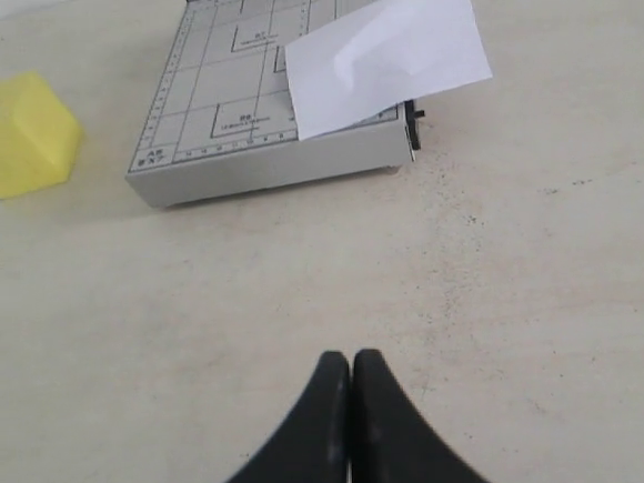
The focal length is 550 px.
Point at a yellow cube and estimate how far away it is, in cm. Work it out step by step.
Pixel: (40, 133)
Edge pixels: (41, 77), (41, 188)
Size in pixels = 188 - 77 = 111 px
Actual size: about 8.4 cm
Distance = focal length * actual size / size in pixels = 550 * 8.4 / 111 = 41.6 cm
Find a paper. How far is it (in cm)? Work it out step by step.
Pixel: (391, 52)
Edge pixels: (290, 88), (476, 24)
Size in pixels = sqrt((476 - 290)^2 + (88 - 24)^2) = 197 px
Actual size: about 11.8 cm
Distance = focal length * actual size / size in pixels = 550 * 11.8 / 197 = 32.9 cm
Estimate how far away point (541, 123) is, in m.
0.33
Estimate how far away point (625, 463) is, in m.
0.21
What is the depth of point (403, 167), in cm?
33.9
